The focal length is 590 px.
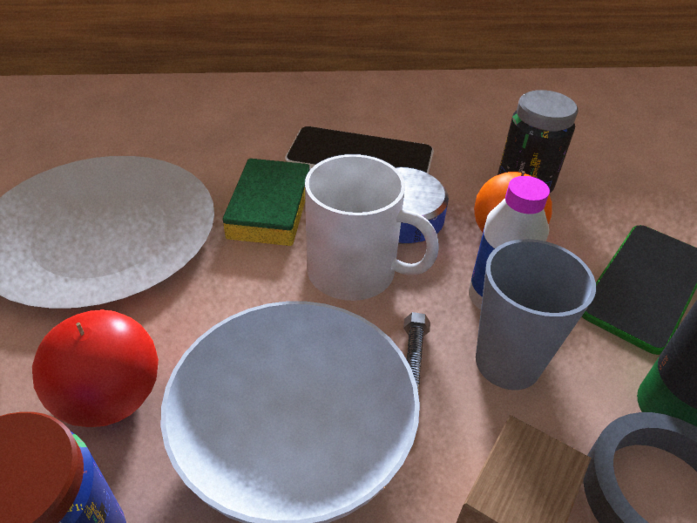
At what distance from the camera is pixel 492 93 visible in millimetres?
788

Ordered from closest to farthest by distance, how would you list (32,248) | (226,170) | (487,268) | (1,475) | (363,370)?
(1,475) → (487,268) → (363,370) → (32,248) → (226,170)

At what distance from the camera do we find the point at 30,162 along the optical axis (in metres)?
0.64

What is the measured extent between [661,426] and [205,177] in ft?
1.58

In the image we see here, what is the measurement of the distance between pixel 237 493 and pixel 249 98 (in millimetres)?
528

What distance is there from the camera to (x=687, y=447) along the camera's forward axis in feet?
1.33

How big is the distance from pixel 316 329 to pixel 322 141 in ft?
0.98

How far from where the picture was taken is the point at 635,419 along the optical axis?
41.1 centimetres

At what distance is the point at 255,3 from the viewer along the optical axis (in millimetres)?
800

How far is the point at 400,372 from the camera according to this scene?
40.5cm

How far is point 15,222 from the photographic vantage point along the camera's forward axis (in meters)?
0.56

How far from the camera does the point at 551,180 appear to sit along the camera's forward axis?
60.9cm

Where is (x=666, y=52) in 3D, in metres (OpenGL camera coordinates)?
(0.492, 0.323, -0.911)

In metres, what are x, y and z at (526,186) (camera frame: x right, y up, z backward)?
(0.134, 0.056, -0.442)

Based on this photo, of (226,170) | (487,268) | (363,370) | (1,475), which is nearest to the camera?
(1,475)

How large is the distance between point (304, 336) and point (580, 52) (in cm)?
70.2

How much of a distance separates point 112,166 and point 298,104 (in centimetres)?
24.8

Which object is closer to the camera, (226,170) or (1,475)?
(1,475)

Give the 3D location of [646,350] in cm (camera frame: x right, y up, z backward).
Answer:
(24.4, -7.3, -48.2)

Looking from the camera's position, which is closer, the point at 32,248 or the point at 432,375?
the point at 432,375

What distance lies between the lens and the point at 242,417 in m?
0.42

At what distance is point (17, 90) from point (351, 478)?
26.23 inches
